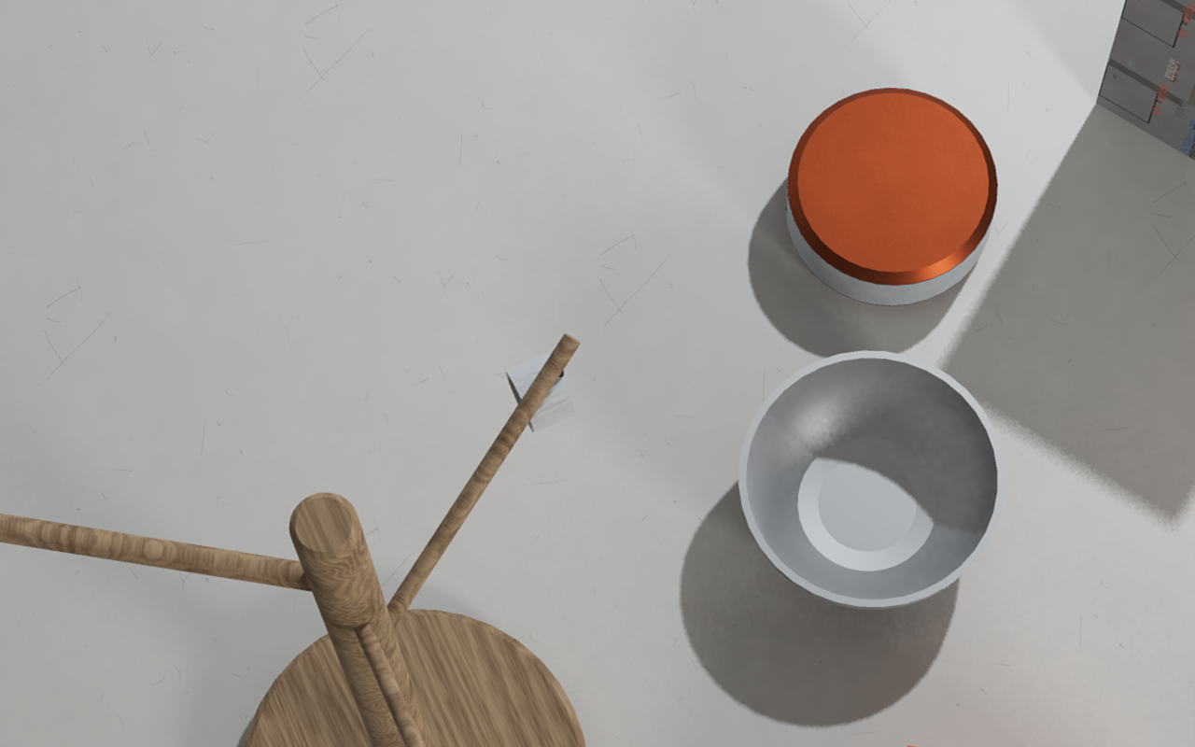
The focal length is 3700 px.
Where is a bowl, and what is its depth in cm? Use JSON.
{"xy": [871, 479], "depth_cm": 148.7}
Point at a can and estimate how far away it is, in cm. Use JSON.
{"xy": [891, 196], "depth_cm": 149.0}
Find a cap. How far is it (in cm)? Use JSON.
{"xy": [552, 401], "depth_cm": 123.7}
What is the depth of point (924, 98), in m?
1.503
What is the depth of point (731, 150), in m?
1.535
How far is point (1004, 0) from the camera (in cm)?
155.2
